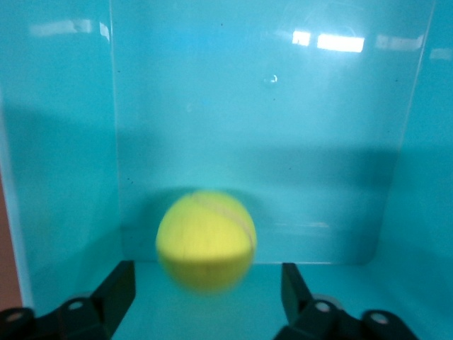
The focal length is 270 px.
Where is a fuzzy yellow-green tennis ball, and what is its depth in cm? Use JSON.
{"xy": [207, 235], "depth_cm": 18.8}
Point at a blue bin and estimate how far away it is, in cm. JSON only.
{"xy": [307, 109], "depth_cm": 20.4}
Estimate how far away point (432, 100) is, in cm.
18.8
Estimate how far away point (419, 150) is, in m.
0.197
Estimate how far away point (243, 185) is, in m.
0.217
